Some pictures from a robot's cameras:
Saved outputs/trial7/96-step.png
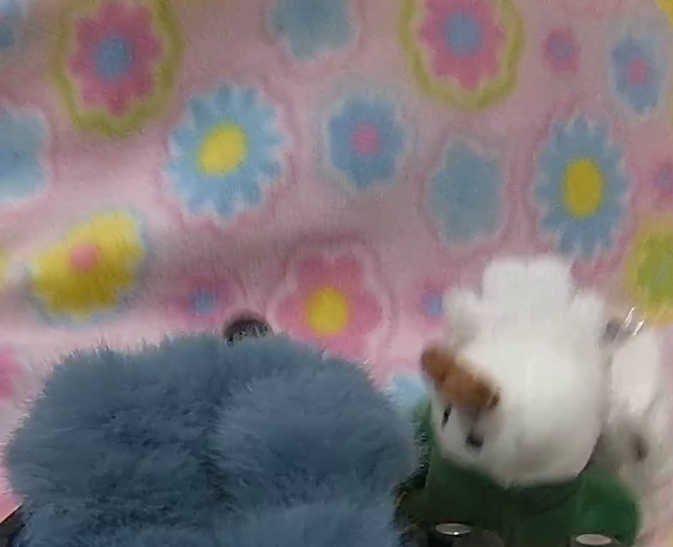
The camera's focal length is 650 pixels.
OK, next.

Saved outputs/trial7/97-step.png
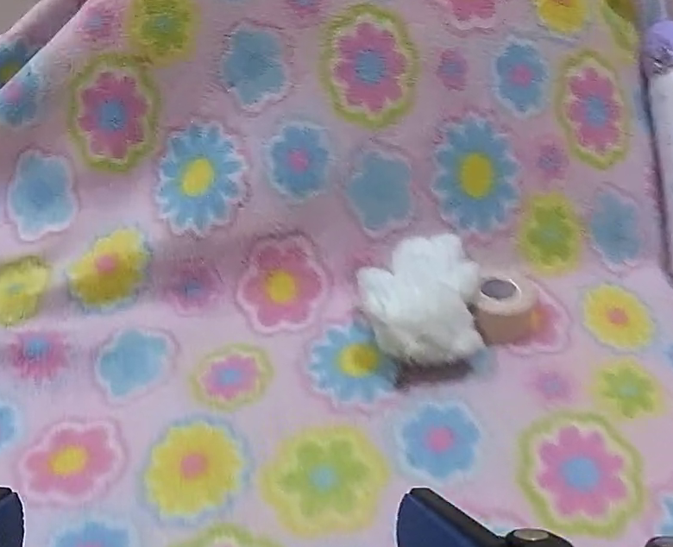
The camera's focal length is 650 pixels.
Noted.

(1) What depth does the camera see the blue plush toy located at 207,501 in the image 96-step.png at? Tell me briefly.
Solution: Roughly 0.099 m from the viewpoint.
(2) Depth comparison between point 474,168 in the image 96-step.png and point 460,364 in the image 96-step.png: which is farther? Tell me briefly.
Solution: Probably point 474,168 in the image 96-step.png.
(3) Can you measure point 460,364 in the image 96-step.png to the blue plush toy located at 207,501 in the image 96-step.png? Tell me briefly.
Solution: Somewhere around 0.090 m.
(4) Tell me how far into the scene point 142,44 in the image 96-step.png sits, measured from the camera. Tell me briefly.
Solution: Roughly 0.299 m from the viewpoint.
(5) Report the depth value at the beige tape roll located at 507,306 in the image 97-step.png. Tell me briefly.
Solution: 0.379 m, roughly.
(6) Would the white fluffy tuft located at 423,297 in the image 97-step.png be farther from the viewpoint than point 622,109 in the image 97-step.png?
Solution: no
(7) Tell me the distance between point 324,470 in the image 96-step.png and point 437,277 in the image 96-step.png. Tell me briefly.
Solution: Best guess: 0.222 m.
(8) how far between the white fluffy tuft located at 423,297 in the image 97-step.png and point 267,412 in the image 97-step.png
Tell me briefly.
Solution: Just about 0.106 m.
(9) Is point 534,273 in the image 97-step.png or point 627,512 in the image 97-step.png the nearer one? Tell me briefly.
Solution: It looks like point 627,512 in the image 97-step.png is nearer.
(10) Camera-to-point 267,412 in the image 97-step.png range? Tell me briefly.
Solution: 0.345 m from the camera.
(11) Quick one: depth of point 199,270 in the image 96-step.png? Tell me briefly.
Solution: It's roughly 0.293 m from the lens.
